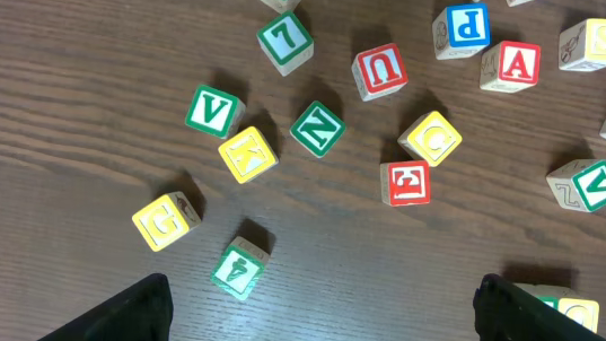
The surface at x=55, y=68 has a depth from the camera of 0.289 m.
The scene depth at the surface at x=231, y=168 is 0.257 m.
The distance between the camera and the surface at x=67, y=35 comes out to 0.288 m.
